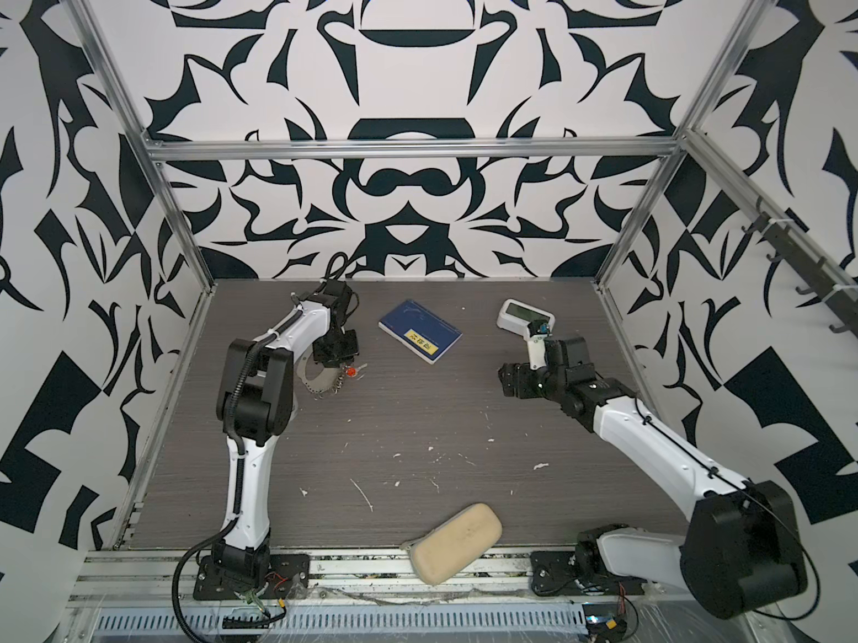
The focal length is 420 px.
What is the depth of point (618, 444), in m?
0.57
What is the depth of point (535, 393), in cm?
78.7
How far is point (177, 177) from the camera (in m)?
1.00
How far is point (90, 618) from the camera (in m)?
0.71
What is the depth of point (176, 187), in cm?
101.9
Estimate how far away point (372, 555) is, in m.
0.79
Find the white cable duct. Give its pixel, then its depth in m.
(490, 616), 0.719 m
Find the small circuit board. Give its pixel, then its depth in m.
(606, 624), 0.716 m
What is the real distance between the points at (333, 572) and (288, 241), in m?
0.81
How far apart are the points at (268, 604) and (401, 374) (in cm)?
53.7
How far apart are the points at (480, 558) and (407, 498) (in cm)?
17.3
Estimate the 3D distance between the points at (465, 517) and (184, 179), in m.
0.99
